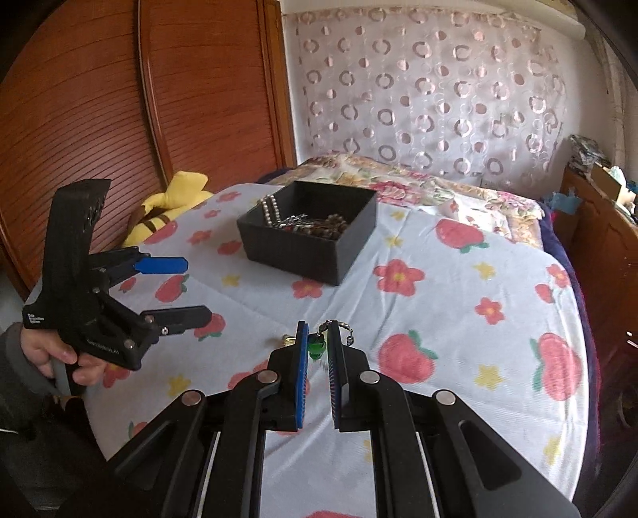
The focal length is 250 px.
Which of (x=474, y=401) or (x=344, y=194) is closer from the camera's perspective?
(x=474, y=401)

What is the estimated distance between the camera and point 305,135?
213.9cm

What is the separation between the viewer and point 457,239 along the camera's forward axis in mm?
300

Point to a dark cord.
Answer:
[349,328]

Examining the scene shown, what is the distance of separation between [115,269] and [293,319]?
18.0cm

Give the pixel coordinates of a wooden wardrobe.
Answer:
[120, 100]

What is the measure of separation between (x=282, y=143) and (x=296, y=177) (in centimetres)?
32.5

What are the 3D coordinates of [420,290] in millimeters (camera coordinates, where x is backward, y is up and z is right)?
(-240, -22, 106)

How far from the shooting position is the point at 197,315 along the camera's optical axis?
163mm

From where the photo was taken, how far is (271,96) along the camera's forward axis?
1.092m

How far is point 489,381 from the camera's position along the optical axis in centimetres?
15.1

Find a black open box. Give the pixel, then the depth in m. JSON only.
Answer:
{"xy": [307, 247], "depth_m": 0.237}

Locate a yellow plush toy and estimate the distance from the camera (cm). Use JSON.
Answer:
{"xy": [172, 207], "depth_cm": 68.0}

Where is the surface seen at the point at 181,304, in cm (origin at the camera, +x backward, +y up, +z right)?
(-25.2, -4.2, -15.8)

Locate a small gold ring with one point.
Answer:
[288,340]

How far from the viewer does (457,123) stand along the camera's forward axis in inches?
56.19

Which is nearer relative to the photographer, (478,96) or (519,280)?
(519,280)

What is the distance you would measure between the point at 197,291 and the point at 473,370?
0.975 ft

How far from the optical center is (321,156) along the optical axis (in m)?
1.391

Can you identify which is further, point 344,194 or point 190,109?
point 190,109

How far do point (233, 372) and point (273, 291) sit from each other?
98 millimetres

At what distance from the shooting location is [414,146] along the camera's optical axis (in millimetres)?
1736
